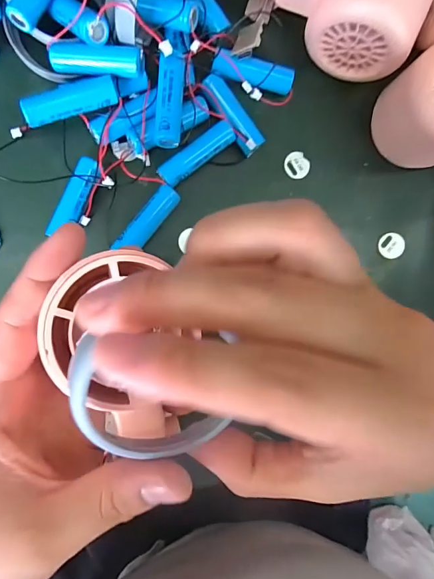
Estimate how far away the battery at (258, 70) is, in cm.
22.5
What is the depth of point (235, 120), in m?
0.22
